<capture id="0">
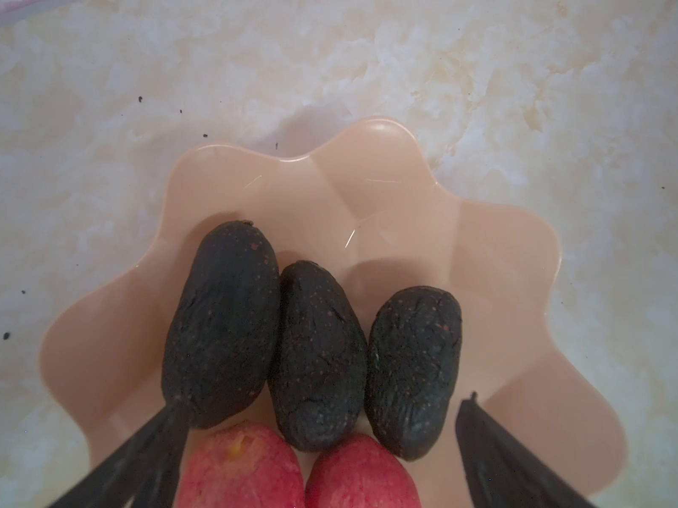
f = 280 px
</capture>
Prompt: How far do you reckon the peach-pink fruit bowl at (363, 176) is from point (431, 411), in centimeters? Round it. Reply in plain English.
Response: approx 12cm

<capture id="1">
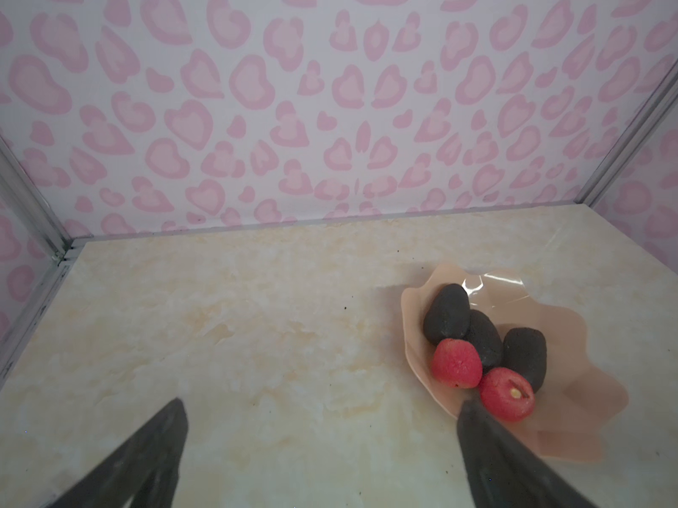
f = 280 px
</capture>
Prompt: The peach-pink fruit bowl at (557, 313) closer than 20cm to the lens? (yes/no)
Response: no

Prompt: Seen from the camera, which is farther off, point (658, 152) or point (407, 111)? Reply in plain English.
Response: Probably point (658, 152).

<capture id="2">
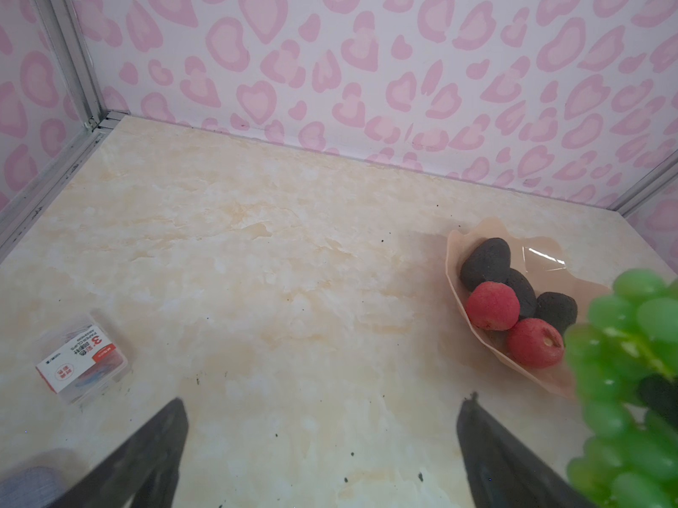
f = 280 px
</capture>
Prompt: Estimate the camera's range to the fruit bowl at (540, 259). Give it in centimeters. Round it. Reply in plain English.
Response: It's 46cm away.

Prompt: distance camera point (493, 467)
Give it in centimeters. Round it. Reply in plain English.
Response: Roughly 8cm from the viewpoint.

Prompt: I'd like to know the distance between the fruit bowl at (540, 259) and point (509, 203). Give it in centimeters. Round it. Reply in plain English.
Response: Best guess: 21cm.

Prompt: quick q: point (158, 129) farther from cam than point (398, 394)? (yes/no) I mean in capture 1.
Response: yes

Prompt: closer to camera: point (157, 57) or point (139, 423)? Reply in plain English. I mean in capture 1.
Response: Point (139, 423), I think.

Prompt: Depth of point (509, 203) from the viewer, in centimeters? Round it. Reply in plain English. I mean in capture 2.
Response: I'd say 63cm.

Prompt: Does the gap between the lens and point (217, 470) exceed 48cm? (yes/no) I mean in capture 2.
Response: no

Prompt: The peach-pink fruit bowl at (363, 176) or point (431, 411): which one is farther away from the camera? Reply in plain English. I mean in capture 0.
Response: Probably the peach-pink fruit bowl at (363, 176).

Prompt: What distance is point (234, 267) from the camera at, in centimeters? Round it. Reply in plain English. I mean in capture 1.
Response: Approximately 50cm.

